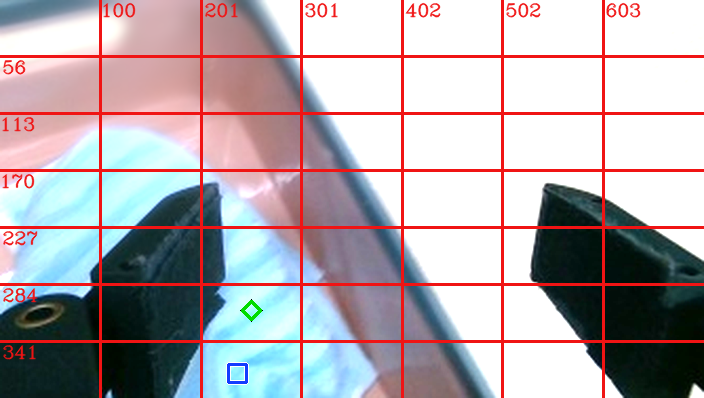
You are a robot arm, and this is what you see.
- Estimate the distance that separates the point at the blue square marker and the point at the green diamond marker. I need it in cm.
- About 2.5 centimeters, straight-line.
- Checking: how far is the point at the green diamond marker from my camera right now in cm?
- Approximately 19.4 centimeters.
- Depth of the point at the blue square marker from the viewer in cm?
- Maybe 18.5 centimeters.
